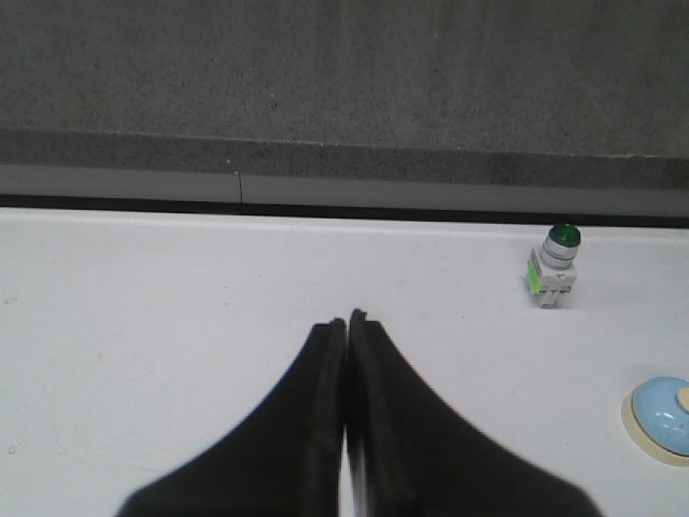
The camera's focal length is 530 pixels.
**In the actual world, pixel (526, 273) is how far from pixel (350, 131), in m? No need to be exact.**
0.21

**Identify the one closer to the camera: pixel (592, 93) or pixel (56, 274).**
pixel (56, 274)

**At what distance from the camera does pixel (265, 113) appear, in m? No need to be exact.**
0.52

